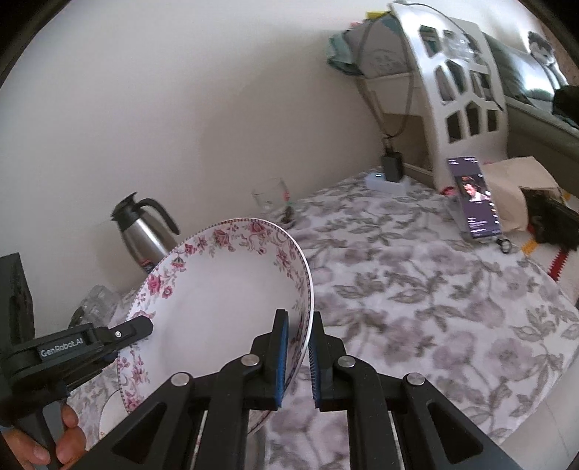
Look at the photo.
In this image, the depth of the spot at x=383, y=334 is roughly 0.26 metres.
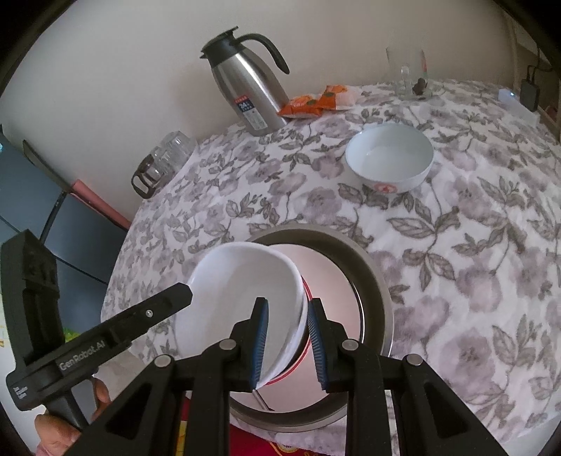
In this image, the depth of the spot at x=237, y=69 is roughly 0.33 metres.
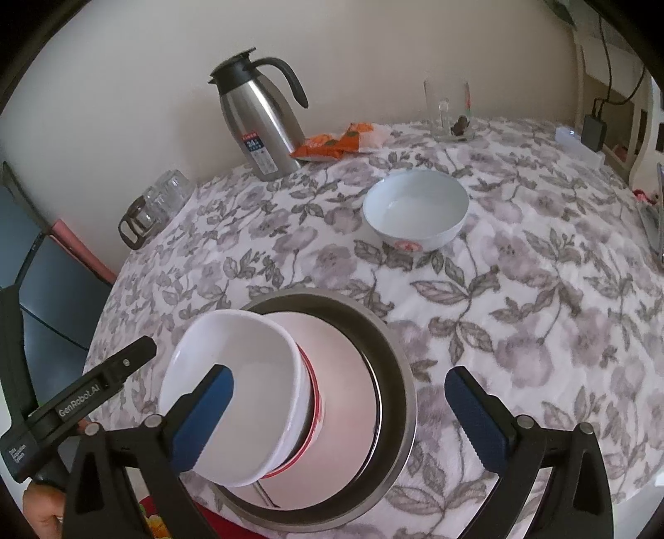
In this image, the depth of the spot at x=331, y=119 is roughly 0.50 metres.
